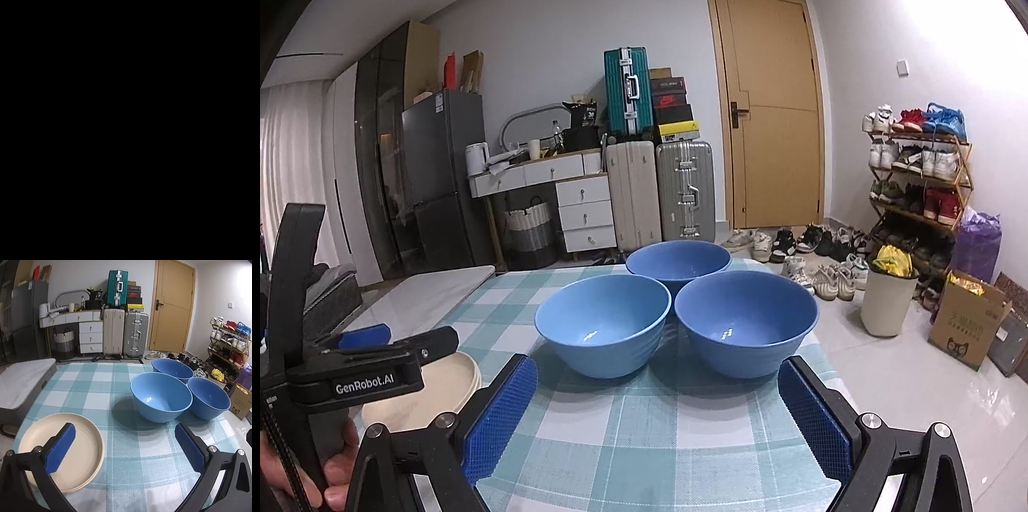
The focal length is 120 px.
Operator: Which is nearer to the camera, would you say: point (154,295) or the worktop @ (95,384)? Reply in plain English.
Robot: The worktop @ (95,384) is closer.
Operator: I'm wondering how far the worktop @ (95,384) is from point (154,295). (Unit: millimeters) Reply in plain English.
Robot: Roughly 2220 millimeters in a straight line.
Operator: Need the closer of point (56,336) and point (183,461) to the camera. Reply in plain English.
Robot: Point (183,461) is closest.
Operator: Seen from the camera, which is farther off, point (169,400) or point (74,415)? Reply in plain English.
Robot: My answer is point (169,400).
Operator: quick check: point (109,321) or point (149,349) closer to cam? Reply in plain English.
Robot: Point (109,321), it seems.
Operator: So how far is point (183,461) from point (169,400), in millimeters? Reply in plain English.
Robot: About 192 millimeters, straight-line.
